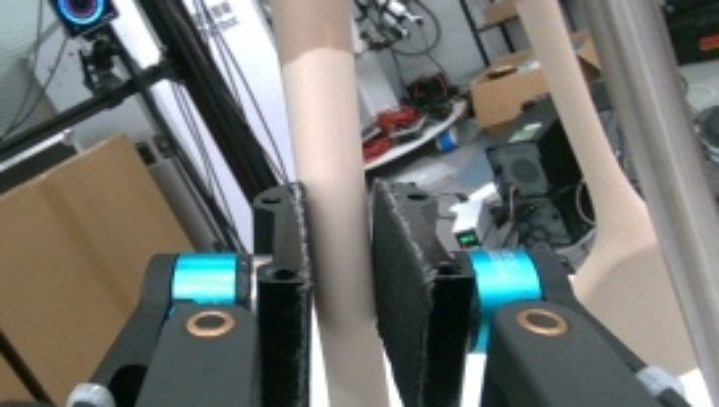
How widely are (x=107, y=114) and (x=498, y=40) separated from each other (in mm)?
2022

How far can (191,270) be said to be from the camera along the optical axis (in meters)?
0.079

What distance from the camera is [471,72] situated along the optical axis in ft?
10.745

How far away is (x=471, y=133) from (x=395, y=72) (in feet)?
1.981

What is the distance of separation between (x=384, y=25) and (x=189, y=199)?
4.628ft

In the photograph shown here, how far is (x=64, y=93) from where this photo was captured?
8.002ft

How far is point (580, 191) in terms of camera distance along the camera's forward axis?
5.709 ft

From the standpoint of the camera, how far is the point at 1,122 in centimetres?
249.1

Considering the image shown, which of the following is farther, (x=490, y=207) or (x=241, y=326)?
(x=490, y=207)

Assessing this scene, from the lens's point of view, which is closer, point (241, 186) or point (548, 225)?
point (241, 186)

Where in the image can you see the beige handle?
(321, 93)

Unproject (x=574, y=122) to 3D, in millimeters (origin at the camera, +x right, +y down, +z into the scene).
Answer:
(81, -31, 233)

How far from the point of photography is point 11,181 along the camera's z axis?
1.930 meters

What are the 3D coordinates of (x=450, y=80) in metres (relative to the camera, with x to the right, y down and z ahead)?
(0.493, -0.685, 3.306)

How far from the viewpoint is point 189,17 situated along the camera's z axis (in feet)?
4.770

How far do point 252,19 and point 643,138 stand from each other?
7.987 ft

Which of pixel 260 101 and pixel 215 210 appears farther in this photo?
pixel 260 101

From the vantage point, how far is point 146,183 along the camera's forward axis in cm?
208.2
